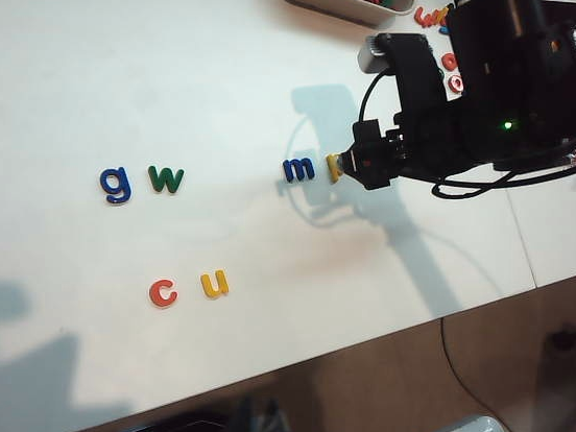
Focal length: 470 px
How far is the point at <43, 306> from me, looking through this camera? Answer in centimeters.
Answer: ~39.4 cm
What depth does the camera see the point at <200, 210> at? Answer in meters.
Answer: ~0.468 m
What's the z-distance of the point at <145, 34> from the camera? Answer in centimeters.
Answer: ~49.3 cm
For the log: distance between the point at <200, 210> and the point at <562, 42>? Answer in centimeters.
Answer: ~32.8 cm
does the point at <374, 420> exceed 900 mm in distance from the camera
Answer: yes
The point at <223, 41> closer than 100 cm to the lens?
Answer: yes
